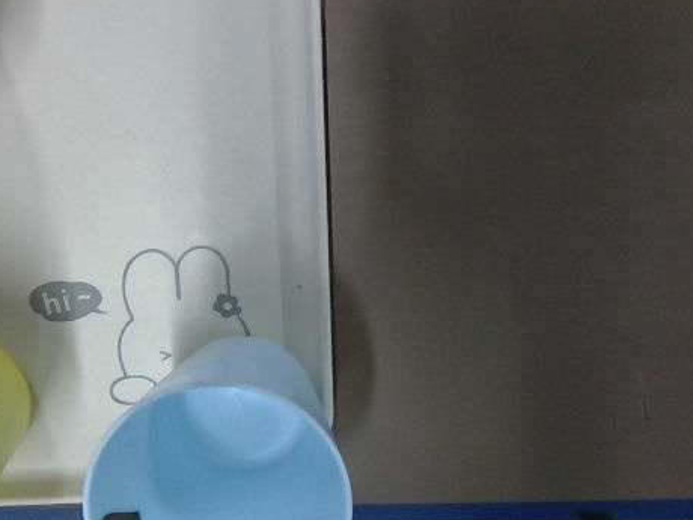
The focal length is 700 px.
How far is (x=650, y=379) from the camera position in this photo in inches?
11.37

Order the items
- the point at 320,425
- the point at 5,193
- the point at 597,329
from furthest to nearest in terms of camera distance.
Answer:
the point at 597,329 → the point at 5,193 → the point at 320,425

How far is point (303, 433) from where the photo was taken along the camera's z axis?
27.5 centimetres

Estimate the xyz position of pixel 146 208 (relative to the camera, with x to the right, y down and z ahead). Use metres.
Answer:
(-0.076, -0.020, 0.264)

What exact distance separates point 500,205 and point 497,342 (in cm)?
5.5

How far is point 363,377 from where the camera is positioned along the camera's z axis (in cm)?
28.2

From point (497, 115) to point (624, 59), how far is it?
5.0cm

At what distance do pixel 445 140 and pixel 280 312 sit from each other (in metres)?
0.091

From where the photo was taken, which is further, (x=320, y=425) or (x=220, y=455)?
(x=220, y=455)

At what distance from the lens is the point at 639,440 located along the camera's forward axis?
29.3cm

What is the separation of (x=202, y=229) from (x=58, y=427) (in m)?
0.102

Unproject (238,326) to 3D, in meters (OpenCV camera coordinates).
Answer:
(-0.043, 0.026, 0.274)

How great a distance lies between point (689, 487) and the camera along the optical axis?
298mm

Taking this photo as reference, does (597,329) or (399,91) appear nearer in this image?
(399,91)

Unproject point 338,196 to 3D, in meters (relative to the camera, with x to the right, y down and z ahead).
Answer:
(-0.003, -0.024, 0.269)

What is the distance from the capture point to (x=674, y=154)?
0.897ft

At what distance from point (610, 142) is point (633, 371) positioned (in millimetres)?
92

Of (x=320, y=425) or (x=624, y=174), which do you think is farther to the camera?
(x=624, y=174)

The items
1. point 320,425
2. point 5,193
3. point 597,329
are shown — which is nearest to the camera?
point 320,425

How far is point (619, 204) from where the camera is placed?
27.6 centimetres

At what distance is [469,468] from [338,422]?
0.058m

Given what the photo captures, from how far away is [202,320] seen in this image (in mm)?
273

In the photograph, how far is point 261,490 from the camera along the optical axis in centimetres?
26.2
